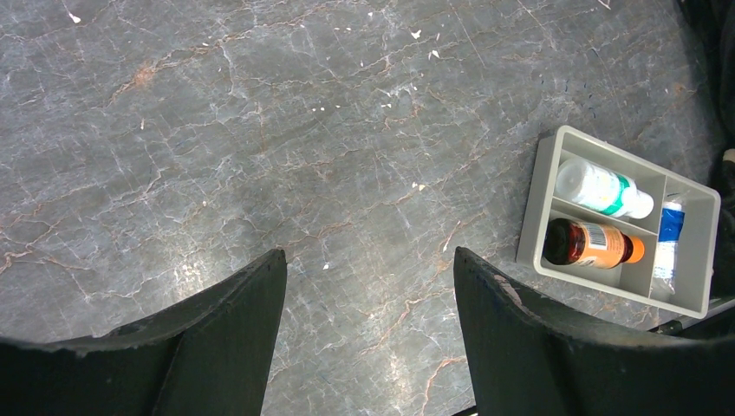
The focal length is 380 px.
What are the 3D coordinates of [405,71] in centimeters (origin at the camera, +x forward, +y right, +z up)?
(34.2, 2.9, 12.6)

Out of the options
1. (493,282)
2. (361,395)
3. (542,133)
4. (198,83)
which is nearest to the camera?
(493,282)

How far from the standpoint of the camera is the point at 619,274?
1.328 feet

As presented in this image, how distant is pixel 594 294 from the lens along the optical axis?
15.61 inches

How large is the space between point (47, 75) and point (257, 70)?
14.2 centimetres

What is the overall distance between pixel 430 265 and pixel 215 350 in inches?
10.75

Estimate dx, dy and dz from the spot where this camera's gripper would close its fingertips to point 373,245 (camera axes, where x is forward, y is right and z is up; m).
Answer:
(0.175, 0.002, -0.013)

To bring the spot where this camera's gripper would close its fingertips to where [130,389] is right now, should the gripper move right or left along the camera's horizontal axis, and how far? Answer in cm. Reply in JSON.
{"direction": "left", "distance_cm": 3.3}

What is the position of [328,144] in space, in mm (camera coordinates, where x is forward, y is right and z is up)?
(317, -38, 55)

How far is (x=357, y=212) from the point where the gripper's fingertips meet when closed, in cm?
17.3

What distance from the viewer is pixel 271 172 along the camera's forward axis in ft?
0.99

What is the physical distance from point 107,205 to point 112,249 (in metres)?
0.03

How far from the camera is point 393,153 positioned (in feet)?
1.10

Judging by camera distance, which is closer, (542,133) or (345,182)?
(345,182)

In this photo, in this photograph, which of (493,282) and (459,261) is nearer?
(493,282)

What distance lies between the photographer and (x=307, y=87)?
31.4 cm

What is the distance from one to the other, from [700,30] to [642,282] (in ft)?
1.12

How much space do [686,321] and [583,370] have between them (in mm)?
521

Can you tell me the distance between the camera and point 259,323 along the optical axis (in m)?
0.11

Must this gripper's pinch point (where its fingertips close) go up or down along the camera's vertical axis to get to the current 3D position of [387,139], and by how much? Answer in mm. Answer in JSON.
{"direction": "up", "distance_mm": 80}

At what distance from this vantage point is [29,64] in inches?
10.06

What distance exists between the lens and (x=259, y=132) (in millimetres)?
300

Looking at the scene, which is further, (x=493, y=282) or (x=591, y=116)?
(x=591, y=116)

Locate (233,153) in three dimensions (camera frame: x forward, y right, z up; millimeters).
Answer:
(293, -110, 43)

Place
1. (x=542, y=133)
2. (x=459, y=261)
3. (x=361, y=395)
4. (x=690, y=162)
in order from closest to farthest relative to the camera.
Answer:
(x=459, y=261) < (x=361, y=395) < (x=542, y=133) < (x=690, y=162)

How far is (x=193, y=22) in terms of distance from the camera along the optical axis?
289mm

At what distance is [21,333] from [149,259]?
0.09 m
